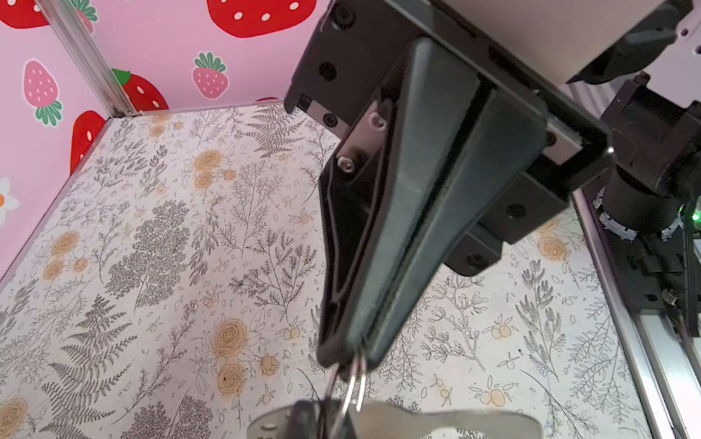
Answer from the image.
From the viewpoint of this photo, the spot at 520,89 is 5 inches away.
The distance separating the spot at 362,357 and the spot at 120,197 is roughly 25 inches.
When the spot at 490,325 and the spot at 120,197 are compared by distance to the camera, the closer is the spot at 490,325.
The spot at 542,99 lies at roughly 5 inches from the camera.
